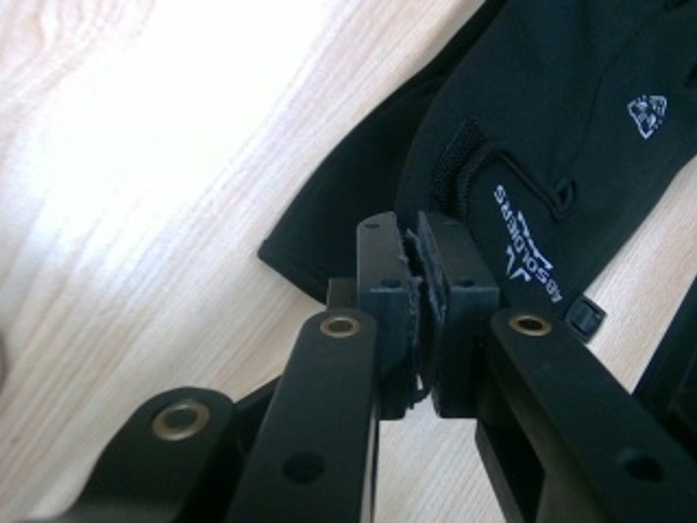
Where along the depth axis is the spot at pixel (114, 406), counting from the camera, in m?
about 0.173 m
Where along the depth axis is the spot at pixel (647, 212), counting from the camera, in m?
about 0.200 m
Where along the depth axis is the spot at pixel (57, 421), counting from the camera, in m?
about 0.170 m
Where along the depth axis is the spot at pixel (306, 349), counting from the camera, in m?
about 0.074 m
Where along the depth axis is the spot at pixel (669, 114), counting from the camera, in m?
about 0.197 m
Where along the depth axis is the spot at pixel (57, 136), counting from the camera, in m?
about 0.185 m
